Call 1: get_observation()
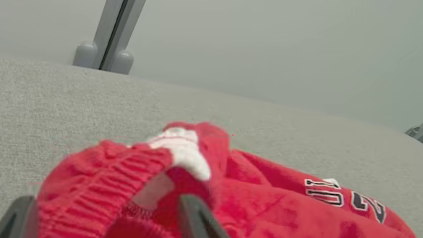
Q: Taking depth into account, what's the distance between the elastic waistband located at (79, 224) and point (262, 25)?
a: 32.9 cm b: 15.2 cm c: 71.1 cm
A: c
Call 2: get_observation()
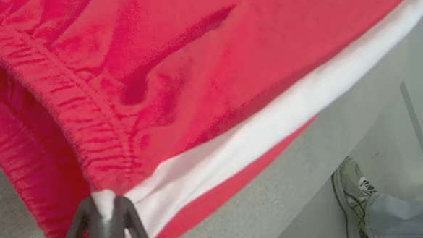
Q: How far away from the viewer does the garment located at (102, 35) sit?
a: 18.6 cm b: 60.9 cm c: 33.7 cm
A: a
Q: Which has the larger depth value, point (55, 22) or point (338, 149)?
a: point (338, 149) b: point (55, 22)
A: a
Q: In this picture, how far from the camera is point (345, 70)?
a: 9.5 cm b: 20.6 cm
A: b
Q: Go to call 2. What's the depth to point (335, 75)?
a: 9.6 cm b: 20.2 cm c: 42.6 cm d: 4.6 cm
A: b
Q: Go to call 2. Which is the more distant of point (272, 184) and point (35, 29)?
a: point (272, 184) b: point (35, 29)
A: a
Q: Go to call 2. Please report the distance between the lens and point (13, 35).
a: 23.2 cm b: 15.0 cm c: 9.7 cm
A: b
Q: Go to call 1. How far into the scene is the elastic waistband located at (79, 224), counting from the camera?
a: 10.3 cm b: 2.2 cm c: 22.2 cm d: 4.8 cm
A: a
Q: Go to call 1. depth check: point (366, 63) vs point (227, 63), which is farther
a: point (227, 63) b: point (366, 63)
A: b
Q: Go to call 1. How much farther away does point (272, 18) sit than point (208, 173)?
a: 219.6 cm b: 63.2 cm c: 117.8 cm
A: b
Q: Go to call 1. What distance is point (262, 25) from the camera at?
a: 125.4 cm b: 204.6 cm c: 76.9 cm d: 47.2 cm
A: c
